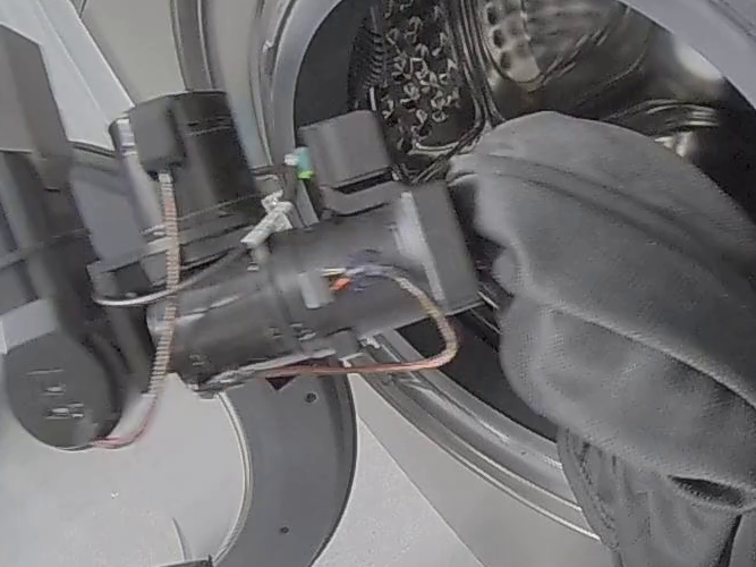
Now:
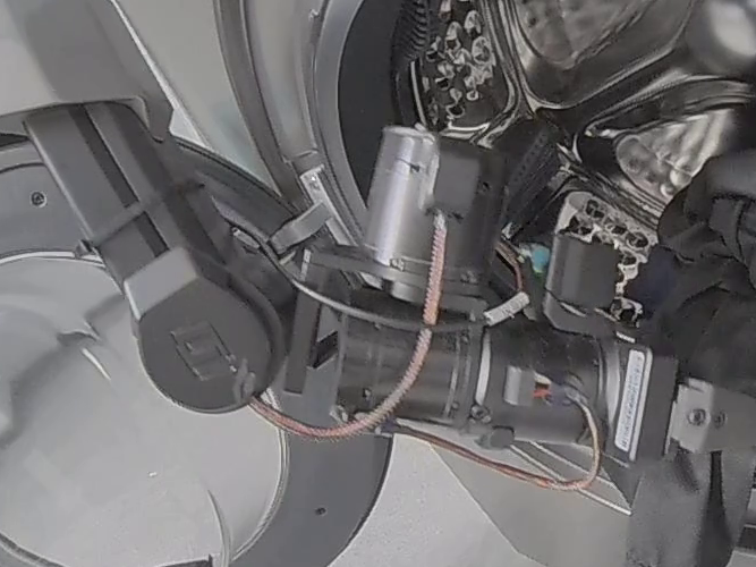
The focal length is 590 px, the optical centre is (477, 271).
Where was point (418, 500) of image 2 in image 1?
[387, 517]
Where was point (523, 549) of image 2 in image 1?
[490, 565]
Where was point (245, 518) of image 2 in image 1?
[210, 537]
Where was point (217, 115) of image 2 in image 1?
hidden
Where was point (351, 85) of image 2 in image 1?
[308, 112]
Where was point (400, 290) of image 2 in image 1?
moved
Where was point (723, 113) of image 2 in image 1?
[688, 135]
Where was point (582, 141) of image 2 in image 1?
hidden
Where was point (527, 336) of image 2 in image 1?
moved
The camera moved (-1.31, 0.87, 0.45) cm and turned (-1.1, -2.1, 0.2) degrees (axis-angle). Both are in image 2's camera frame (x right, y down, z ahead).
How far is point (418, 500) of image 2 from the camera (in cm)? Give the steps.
In image 1: (387, 517)
Lens distortion: too large to triangulate
Depth by eye ≈ 84.8 cm
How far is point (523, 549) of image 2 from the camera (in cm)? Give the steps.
In image 1: (490, 565)
Lens distortion: too large to triangulate
Depth by eye ≈ 66.9 cm
